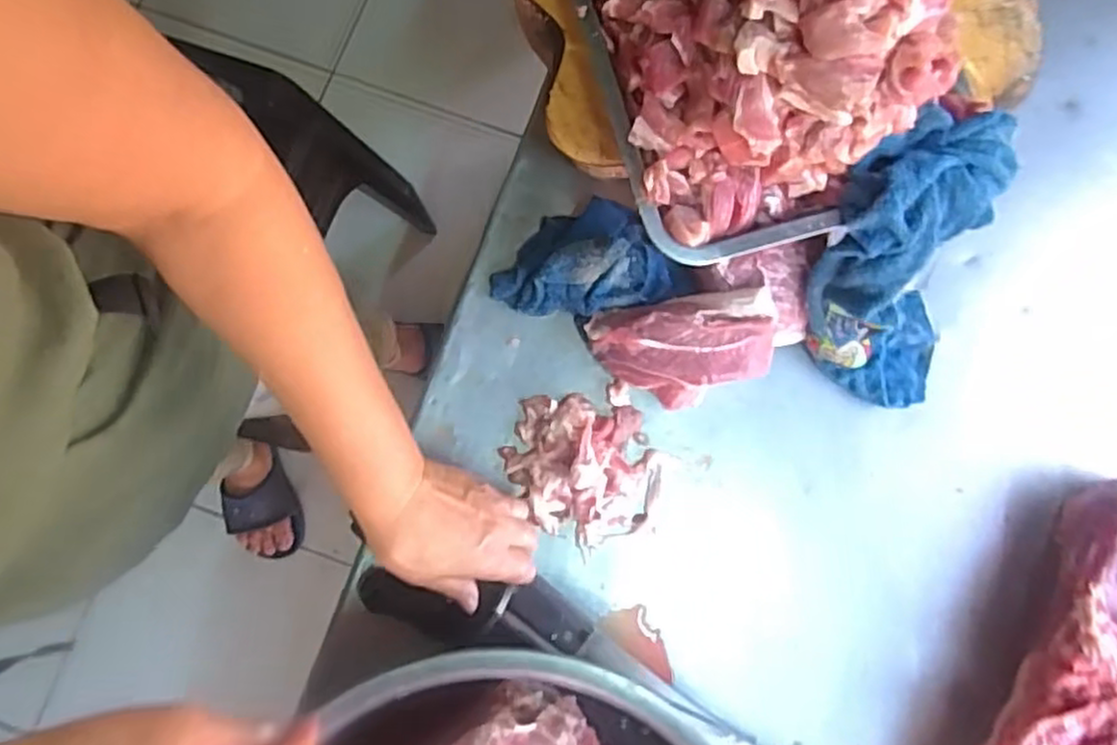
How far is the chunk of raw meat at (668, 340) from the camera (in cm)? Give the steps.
Endpoints: (592, 354), (775, 314)
Actual size ≈ 15.1 cm
Apparent size = √((775 − 592)² + (354 − 314)²) = 187 px
Focal length ≈ 730 px
Distance from the camera = focal length × actual size / apparent size = 730 × 15.1 / 187 = 58.9 cm
